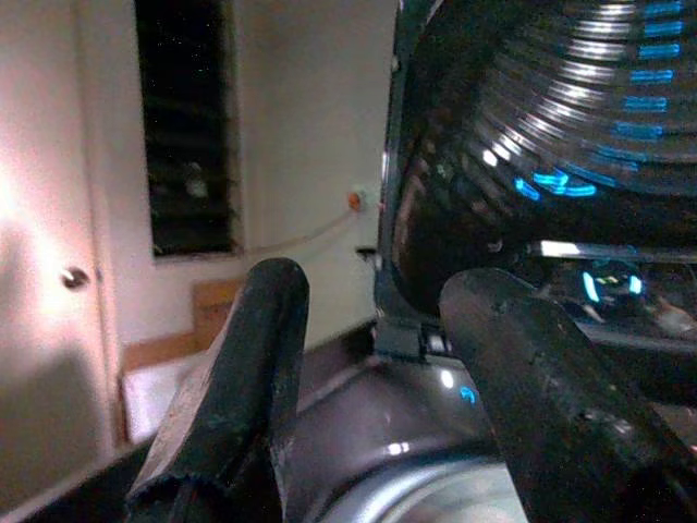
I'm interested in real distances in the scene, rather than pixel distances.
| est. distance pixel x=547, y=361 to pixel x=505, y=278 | 3 cm |
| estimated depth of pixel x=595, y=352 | 7 cm |
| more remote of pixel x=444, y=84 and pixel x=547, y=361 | pixel x=444, y=84 |
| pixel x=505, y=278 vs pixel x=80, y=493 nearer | pixel x=505, y=278 |
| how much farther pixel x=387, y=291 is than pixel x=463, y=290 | 32 cm |
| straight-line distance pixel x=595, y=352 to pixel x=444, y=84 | 35 cm |
